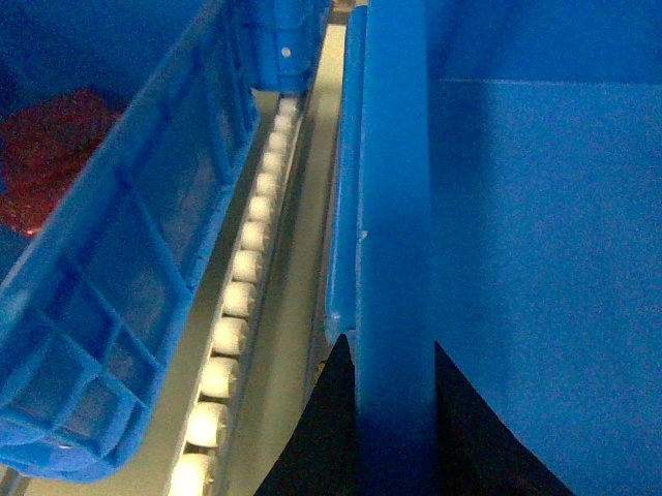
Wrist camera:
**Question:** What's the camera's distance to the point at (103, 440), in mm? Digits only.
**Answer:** 255

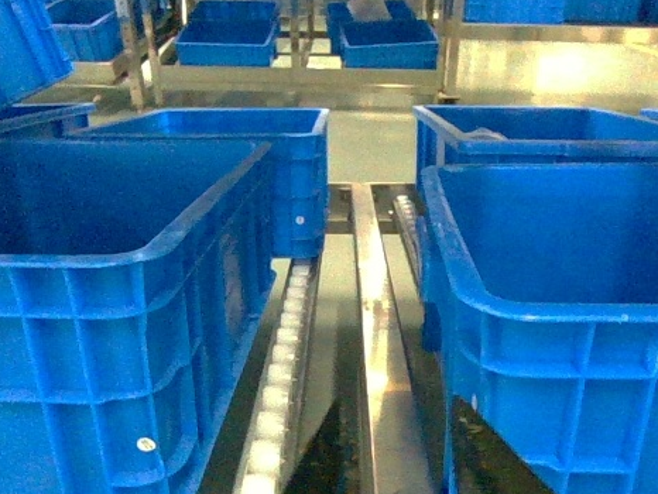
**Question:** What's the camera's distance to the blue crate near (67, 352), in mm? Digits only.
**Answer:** 286

